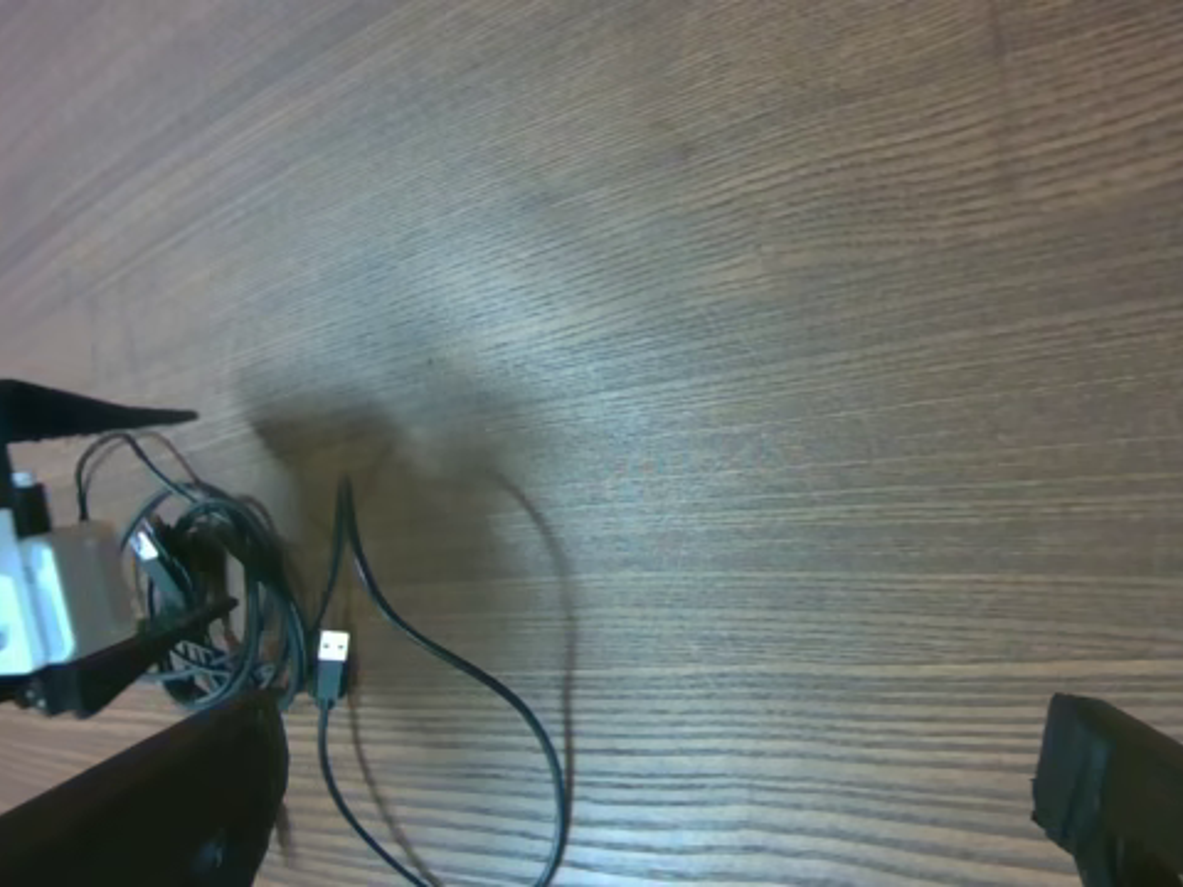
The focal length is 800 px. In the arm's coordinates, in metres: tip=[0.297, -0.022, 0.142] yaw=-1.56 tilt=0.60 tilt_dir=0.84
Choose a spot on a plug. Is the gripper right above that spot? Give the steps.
Plug: at (333, 639)
Spot straight below the gripper: (916, 545)
Error right in the picture ~ -0.254 m
Error up in the picture ~ -0.064 m
Picture right, in the arm's axes = (cos(yaw), sin(yaw)) = (cos(-1.56), sin(-1.56)) = (0.011, -1.000)
Picture up, in the arm's axes = (-sin(yaw), cos(yaw)) = (1.000, 0.011)
Move = error right * picture right + error up * picture up = -0.254 * (0.011, -1.000) + (-0.064) * (1.000, 0.011) = (-0.067, 0.253) m
New position = tip + move = (0.297, -0.022) + (-0.067, 0.253) = (0.230, 0.231) m
Distance to move = sqrt((-0.067)**2 + 0.253**2) = 0.262 m
Lined up (within 0.02 m)? 0.262 >= 0.02, so no
